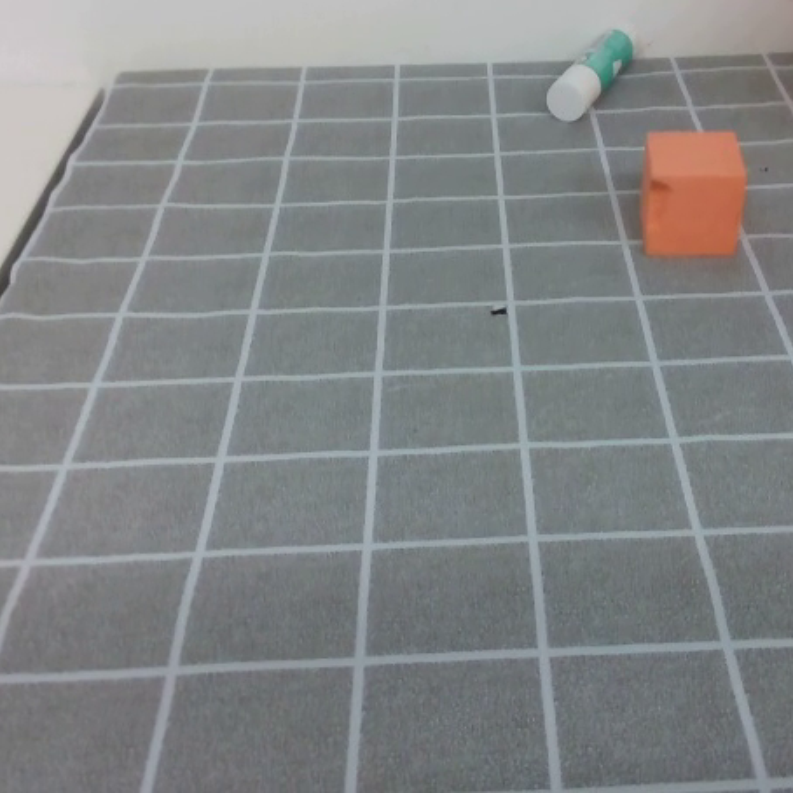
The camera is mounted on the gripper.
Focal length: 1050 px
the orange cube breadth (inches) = 1.5
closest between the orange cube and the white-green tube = orange cube
